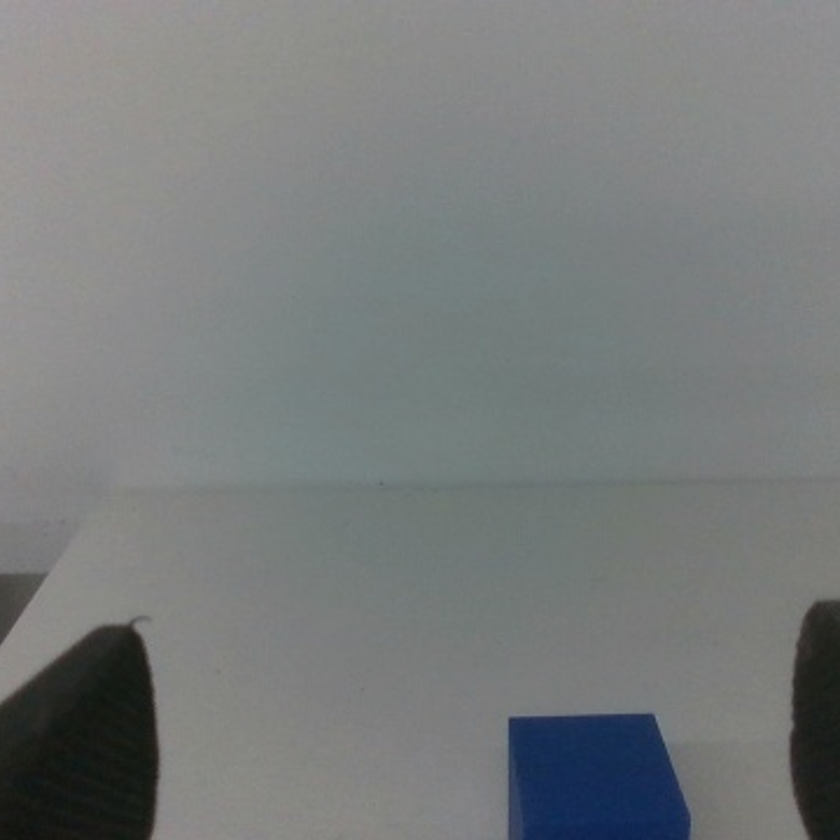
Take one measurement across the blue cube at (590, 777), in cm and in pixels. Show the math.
Physical size ≈ 5.2 cm
Endpoints: (509, 777), (675, 777)
Size in pixels = 675 - 509 = 166 px
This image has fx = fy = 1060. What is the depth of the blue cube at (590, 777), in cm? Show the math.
Depth = focal length * physical size / size in pixels = 1060 * 5.2 / 166 = 33.2 cm
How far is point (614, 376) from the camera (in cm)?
62.9
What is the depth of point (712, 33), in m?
0.56
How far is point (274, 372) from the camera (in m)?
0.63
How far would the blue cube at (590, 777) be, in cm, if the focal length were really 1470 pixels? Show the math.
Depth = focal length * physical size / size in pixels = 1470 * 5.2 / 166 = 46.0 cm
